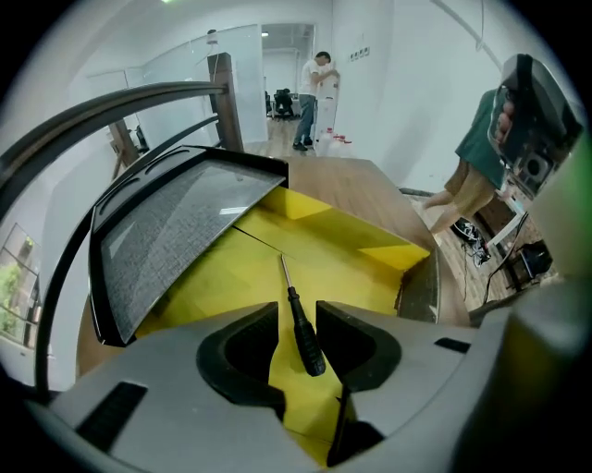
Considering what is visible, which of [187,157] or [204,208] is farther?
[187,157]

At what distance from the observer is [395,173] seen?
4.583ft

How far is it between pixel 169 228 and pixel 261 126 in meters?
3.753

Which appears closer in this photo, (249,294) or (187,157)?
(249,294)

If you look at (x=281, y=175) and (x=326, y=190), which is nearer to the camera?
(x=281, y=175)

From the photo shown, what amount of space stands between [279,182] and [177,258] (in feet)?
0.383

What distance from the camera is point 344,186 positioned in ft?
0.825

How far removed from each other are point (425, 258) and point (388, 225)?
0.288ft

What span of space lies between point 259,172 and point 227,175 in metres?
0.040

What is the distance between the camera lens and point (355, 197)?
23.2 cm

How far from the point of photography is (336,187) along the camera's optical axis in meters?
0.247

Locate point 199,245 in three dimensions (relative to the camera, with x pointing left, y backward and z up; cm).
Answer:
(7.4, -9.4, -0.7)

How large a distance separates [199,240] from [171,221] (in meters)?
0.049

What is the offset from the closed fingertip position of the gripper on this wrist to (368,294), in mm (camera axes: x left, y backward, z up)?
(-65, -18, -7)

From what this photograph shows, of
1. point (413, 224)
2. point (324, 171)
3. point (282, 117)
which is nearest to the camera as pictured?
point (413, 224)

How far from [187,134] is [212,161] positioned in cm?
63.4

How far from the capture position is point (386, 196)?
238mm

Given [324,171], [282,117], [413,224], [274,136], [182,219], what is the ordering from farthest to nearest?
[282,117], [274,136], [324,171], [413,224], [182,219]

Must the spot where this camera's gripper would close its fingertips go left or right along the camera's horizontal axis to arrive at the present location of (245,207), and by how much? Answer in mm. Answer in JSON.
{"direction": "left", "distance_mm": 54}

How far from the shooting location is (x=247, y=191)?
132mm

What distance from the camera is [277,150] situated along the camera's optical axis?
2.542m

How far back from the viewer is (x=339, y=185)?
0.828 feet

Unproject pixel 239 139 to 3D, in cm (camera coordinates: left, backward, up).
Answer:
(54.0, -110.0, 90.5)

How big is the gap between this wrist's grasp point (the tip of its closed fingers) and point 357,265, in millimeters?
72

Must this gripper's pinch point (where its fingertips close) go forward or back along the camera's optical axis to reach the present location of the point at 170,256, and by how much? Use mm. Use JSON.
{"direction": "back", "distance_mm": 23}

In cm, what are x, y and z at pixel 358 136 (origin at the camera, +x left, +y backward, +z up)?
(-71.1, -134.0, 115.1)

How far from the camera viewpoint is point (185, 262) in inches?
3.30
